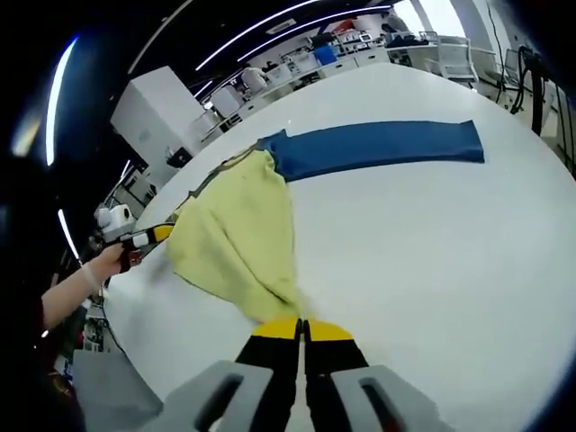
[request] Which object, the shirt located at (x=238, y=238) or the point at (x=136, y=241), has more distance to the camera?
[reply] the point at (x=136, y=241)
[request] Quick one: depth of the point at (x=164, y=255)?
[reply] 14.1 inches
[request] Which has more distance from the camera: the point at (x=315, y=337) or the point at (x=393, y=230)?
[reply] the point at (x=393, y=230)
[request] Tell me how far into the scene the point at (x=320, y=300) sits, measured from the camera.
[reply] 5.1 inches
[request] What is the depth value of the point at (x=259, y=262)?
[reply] 7.1 inches
